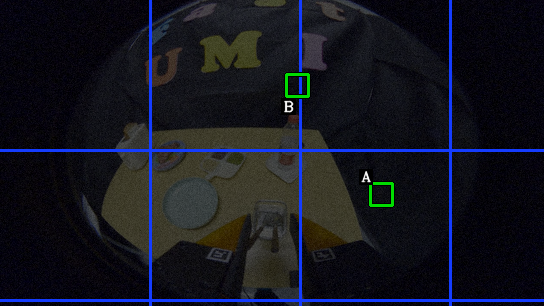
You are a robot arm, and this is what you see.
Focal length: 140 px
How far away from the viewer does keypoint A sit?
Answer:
About 65.1 centimeters
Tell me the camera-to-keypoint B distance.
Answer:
About 67.6 centimeters
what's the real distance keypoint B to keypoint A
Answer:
About 94.0 centimeters
